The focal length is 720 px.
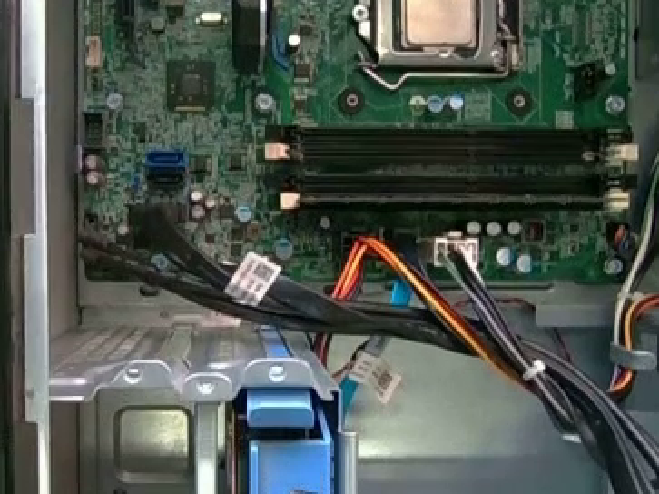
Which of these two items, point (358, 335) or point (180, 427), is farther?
point (180, 427)

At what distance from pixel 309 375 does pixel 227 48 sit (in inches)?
7.33

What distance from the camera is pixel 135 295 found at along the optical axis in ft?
1.061

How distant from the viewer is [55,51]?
279 mm

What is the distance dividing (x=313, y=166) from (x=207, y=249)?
0.059 m

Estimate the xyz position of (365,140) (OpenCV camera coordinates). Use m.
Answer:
(0.015, -0.046, 0.321)

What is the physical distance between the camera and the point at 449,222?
0.328 m

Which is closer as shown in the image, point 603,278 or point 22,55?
point 22,55

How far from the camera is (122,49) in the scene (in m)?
0.310

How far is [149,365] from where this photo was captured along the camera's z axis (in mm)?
175

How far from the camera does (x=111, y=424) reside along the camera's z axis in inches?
12.80

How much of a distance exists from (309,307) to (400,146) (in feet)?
0.331

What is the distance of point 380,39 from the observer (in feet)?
1.061

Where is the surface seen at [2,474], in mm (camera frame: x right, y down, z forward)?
(-75, 52, 155)

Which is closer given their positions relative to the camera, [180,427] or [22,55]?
[22,55]

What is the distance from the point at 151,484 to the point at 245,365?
17.1 cm

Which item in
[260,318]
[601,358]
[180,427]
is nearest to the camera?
[260,318]

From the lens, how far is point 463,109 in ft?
1.092

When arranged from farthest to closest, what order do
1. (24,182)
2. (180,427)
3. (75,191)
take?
(180,427) → (75,191) → (24,182)

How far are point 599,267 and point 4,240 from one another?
272 millimetres

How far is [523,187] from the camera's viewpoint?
1.085ft

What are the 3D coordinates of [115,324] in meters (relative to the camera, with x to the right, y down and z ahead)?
(-0.099, 0.036, 0.322)

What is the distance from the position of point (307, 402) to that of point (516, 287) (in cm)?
19.2
